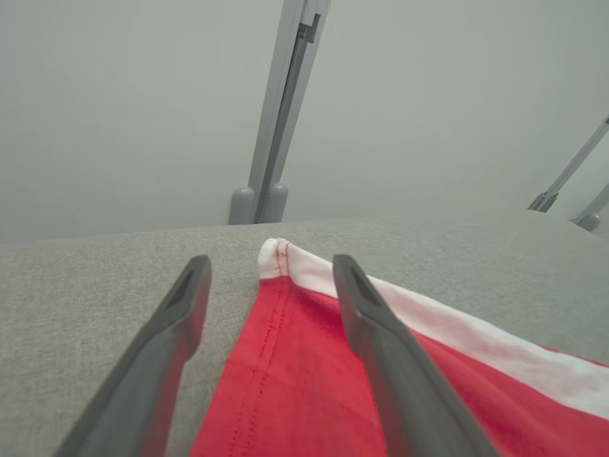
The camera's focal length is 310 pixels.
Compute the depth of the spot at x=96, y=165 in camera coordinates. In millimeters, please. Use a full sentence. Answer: The spot at x=96, y=165 sits 399 mm from the camera.
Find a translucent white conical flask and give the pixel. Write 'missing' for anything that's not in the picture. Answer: missing
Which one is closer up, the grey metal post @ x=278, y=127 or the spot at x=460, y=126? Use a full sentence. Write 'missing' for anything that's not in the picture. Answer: For the grey metal post @ x=278, y=127 versus the spot at x=460, y=126, closer to the camera is the grey metal post @ x=278, y=127.
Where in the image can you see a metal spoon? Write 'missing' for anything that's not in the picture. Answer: missing
